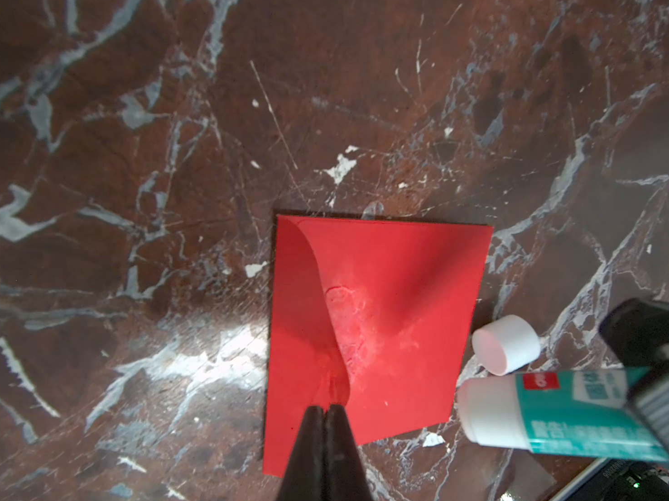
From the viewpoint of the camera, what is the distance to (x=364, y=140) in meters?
0.120

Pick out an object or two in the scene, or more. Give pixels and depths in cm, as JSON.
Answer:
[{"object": "red envelope", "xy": [401, 280], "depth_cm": 14.3}, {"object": "glue stick", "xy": [551, 413], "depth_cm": 9.6}, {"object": "white cap", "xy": [507, 342], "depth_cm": 15.6}]

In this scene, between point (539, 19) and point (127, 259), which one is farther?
point (539, 19)

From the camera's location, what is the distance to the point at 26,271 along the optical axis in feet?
0.293

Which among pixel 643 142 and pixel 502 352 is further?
pixel 643 142

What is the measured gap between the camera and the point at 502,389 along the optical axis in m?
0.107

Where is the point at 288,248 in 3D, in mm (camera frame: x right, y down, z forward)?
(-18, -1, 118)

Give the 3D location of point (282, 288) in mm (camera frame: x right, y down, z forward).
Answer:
(-21, 14, 121)

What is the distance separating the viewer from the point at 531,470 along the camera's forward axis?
240 millimetres

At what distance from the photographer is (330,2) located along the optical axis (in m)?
0.103

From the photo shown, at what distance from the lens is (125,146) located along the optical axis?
0.299ft

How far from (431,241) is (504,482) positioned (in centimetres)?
20.2

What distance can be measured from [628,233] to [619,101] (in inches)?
3.31

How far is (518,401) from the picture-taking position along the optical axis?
10.2 centimetres

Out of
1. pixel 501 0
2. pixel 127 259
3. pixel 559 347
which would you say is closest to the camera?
pixel 127 259

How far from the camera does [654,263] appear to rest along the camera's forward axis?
23.0 cm

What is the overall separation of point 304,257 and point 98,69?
8.3cm

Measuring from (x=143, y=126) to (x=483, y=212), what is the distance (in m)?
0.147
